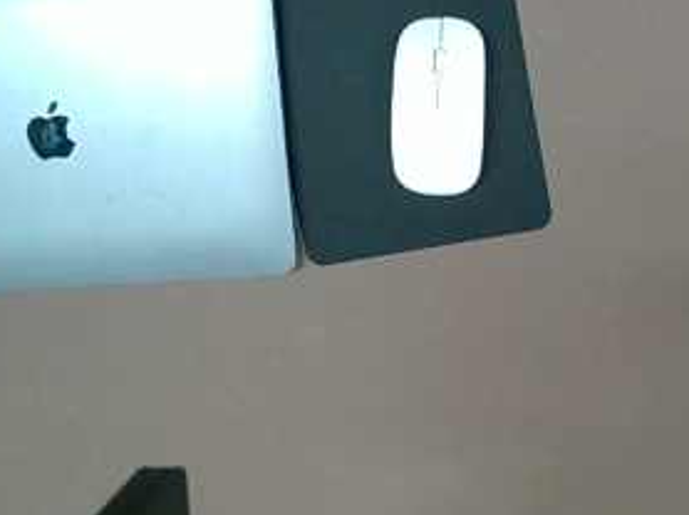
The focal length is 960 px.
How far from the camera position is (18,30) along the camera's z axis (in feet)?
2.11

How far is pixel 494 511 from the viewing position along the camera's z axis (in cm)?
66.9

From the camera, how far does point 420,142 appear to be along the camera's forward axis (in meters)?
0.60

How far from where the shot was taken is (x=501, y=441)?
657mm

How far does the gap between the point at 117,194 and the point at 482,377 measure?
0.872 ft

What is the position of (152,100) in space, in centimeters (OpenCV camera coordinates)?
(-12.0, -10.1, 63.7)

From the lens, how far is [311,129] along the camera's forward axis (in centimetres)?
63.2

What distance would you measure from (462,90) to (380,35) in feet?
0.21

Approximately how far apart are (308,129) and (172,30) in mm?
105

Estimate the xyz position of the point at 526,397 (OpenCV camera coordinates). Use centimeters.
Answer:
(12.3, 9.4, 64.8)

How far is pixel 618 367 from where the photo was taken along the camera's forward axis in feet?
2.07

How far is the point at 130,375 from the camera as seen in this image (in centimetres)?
69.2

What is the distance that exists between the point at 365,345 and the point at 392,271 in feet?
0.18

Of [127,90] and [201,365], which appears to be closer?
[127,90]

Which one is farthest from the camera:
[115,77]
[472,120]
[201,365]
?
[201,365]

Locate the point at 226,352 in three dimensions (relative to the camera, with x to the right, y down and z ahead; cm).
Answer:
(-7.5, 6.2, 67.7)

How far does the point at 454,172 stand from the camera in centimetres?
61.1

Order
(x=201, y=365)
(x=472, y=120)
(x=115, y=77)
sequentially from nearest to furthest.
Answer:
(x=472, y=120) < (x=115, y=77) < (x=201, y=365)

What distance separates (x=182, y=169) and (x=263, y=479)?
0.715 ft

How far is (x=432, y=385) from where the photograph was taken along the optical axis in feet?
2.16

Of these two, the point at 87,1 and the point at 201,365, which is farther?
the point at 201,365

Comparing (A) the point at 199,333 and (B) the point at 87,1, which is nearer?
(B) the point at 87,1
